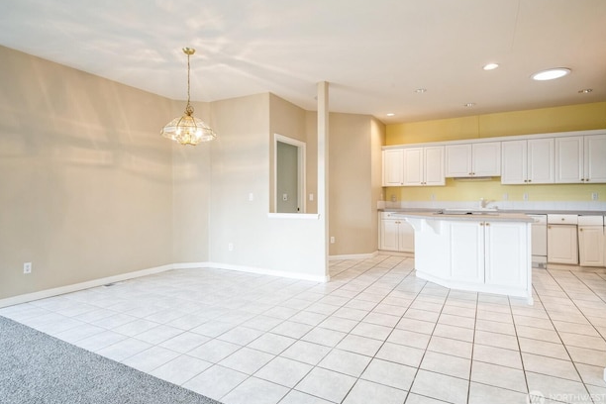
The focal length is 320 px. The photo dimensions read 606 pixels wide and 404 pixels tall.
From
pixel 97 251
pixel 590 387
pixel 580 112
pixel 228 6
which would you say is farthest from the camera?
pixel 580 112

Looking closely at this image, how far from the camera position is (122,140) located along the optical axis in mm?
4594

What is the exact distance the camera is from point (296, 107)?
18.8 feet

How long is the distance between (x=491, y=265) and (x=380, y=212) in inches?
114

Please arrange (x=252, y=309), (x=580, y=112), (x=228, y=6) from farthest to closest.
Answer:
(x=580, y=112) > (x=252, y=309) > (x=228, y=6)

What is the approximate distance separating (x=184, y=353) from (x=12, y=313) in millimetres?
2225

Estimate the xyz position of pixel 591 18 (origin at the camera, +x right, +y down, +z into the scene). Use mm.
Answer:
(2593, -1651, 2941)

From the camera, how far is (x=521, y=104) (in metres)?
5.64

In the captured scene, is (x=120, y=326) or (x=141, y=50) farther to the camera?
(x=141, y=50)

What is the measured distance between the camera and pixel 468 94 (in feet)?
16.7

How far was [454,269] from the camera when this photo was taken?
13.4ft

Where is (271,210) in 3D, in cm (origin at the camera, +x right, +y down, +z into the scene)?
(-48, 13, 497)

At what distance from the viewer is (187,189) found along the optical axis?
5.34 metres

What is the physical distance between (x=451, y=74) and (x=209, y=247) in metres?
4.41

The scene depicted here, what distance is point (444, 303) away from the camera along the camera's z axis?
3590 millimetres

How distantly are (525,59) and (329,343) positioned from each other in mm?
3886

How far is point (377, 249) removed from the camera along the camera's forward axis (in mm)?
6584

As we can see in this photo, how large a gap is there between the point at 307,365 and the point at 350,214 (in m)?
4.13

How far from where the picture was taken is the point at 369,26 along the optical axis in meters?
3.08

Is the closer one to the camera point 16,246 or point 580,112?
point 16,246

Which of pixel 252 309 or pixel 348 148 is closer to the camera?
pixel 252 309

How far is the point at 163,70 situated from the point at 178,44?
88 cm

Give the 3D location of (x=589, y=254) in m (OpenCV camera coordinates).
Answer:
(4.43, 0.82, 5.05)
